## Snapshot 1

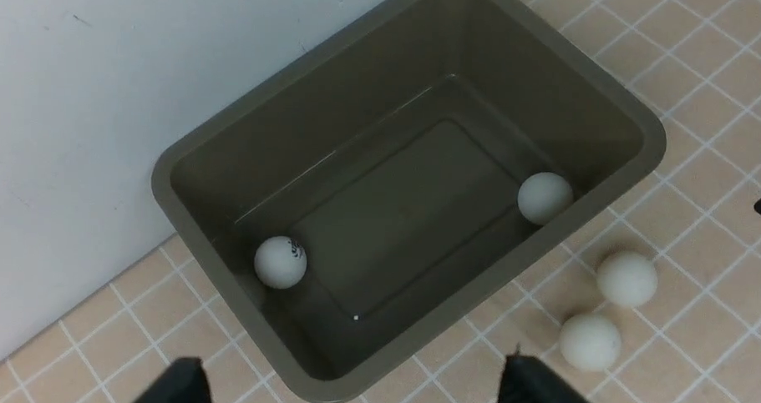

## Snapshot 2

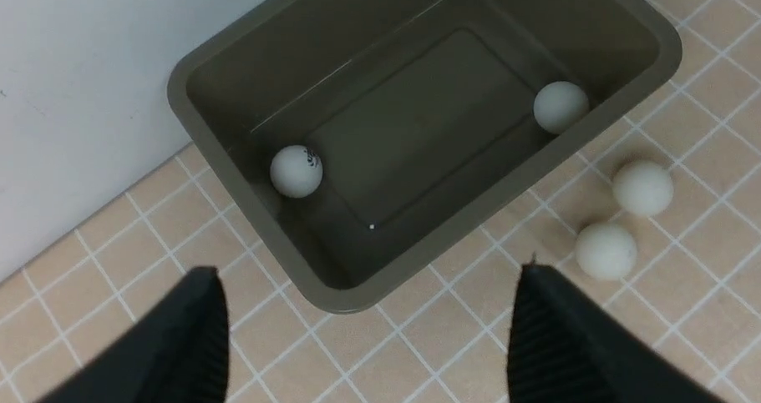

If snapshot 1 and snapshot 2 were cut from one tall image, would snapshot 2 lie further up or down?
down

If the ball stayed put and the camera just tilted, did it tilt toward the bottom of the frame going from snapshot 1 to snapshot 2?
yes

